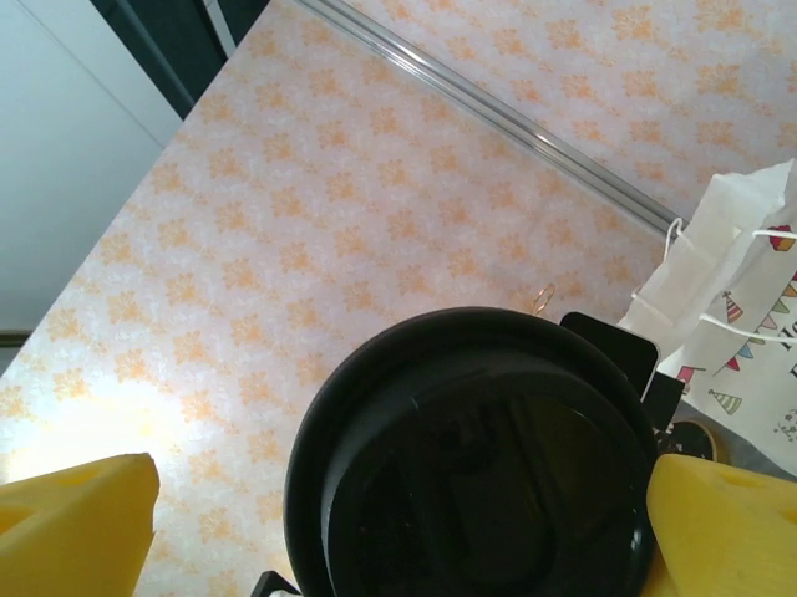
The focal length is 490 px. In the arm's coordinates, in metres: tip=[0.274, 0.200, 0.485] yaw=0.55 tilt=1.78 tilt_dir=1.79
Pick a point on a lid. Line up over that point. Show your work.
Lid: pixel (480, 460)
Where the gripper would land: (405, 477)
Offset right in the image ≈ 0.010 m
Offset up in the image ≈ 0.002 m
Image right, in the arm's axes = (cos(yaw), sin(yaw)) = (cos(0.55), sin(0.55)) = (0.853, 0.523)
Image up, in the arm's axes = (-sin(yaw), cos(yaw)) = (-0.523, 0.853)
Move = offset right × image right + offset up × image up = 0.010 × (0.853, 0.523) + 0.002 × (-0.523, 0.853) = (0.007, 0.007) m
New position = tip + move = (0.274, 0.200) + (0.007, 0.007) = (0.281, 0.207) m
Length of the move = √(0.007² + 0.007²) = 0.010 m
Already lined up (within 0.02 m)? 0.010 < 0.02, so yes
